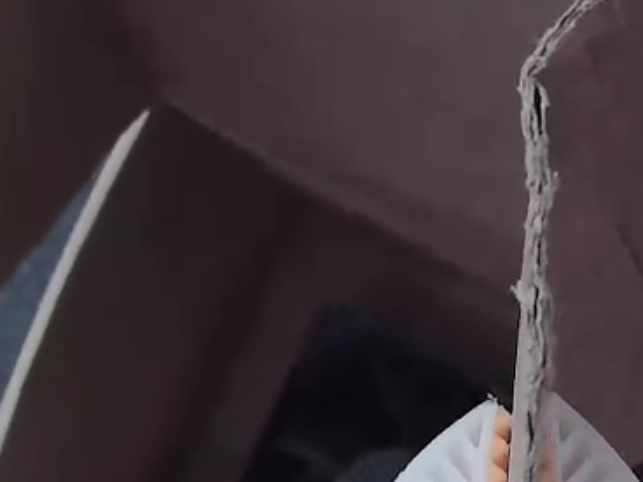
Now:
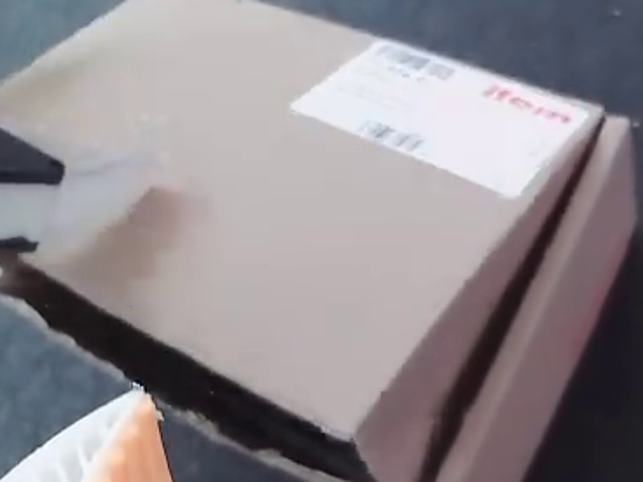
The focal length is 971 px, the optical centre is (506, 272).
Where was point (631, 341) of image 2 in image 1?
out of view
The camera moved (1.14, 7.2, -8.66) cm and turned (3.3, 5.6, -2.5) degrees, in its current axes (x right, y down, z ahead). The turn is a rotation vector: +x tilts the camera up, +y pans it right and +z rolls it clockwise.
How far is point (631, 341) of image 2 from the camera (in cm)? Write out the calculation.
Match in image 1: out of view, so can't triangulate
Depth by eye ≈ 33.2 cm
